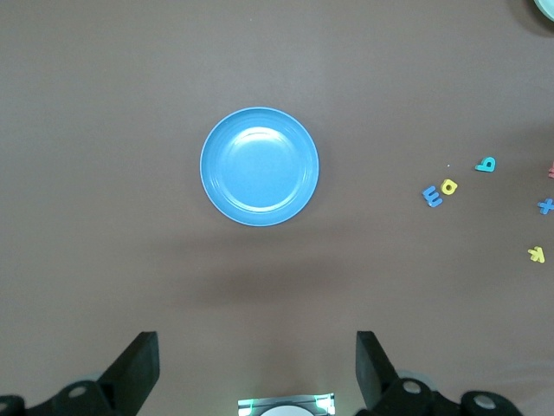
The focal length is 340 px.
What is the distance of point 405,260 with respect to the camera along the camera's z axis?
0.625 metres

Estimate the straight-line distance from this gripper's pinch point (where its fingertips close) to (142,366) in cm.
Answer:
5.5

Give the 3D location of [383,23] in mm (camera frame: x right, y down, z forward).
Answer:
(171, -309, 547)

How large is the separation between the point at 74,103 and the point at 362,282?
0.587 m

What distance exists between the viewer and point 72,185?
0.570 meters

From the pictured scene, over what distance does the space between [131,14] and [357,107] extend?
0.395 m

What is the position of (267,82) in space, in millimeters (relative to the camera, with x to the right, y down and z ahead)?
(-20, -214, 557)

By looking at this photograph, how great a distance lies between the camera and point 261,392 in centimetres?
66.1

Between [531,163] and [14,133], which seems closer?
[14,133]

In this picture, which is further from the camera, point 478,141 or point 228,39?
point 478,141

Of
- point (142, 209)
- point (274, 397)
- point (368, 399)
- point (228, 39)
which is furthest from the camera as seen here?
point (274, 397)

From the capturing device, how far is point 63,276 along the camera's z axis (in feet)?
1.965

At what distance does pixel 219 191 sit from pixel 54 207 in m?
0.287

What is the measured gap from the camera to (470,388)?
26.75 inches

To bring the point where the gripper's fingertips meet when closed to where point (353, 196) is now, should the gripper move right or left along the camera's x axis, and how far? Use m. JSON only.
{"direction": "right", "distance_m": 0.142}

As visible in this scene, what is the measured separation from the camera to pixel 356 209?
0.603m

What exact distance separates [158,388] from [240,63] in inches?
24.46

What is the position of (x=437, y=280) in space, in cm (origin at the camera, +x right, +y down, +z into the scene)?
(30.1, 13.0, 63.5)

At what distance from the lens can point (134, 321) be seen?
2.038 ft

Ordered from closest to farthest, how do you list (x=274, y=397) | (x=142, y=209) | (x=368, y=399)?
1. (x=368, y=399)
2. (x=142, y=209)
3. (x=274, y=397)

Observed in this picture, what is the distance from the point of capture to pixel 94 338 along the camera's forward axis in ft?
2.046

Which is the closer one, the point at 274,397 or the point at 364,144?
the point at 364,144

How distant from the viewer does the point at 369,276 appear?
0.626m

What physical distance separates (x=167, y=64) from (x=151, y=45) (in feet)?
0.125

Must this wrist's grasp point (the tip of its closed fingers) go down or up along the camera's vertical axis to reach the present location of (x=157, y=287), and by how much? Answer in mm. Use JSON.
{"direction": "down", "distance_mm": 76}

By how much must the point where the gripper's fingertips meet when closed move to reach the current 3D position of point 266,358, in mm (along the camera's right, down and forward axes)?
(-16, 221, 483)

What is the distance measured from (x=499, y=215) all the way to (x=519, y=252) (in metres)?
0.088
